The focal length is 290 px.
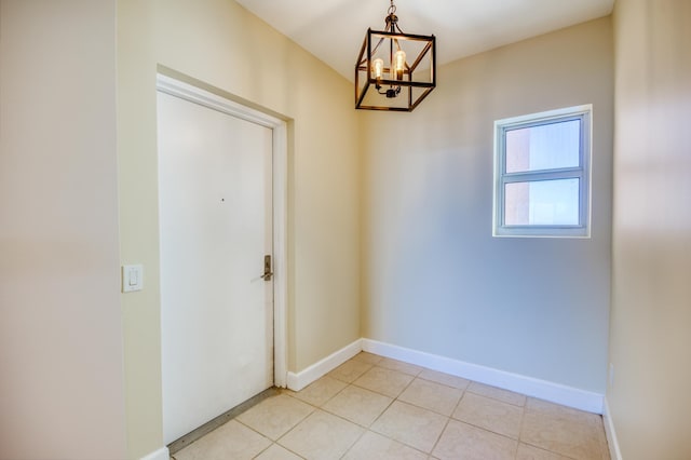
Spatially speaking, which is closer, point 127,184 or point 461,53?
point 127,184

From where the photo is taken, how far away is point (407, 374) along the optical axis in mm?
2660

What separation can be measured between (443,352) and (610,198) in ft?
5.86

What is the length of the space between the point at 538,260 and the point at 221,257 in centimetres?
238

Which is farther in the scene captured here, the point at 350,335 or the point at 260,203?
the point at 350,335

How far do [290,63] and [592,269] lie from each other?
275 centimetres

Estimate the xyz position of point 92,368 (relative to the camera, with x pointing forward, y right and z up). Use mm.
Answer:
(898, -789, -432)

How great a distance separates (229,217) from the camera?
2068mm

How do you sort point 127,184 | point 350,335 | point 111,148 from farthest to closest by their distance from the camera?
point 350,335 → point 127,184 → point 111,148

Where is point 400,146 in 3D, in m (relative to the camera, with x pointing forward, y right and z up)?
(2.88, 0.54, 0.84)

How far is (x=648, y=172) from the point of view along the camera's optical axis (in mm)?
1239

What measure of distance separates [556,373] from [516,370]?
0.89 feet

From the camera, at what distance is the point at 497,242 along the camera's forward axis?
2410 mm

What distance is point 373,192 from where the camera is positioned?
121 inches

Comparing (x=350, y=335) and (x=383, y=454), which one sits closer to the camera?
(x=383, y=454)

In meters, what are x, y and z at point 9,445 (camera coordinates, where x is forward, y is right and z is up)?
(0.76, -0.89, -0.57)

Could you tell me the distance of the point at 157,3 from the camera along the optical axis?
154 cm

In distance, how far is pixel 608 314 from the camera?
2.01 m

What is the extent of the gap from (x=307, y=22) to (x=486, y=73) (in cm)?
153

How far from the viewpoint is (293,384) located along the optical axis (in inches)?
93.5

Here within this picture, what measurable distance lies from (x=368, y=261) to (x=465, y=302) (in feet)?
3.39

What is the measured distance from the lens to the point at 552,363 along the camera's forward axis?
221 cm

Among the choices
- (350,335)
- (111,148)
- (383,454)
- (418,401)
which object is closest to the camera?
(111,148)
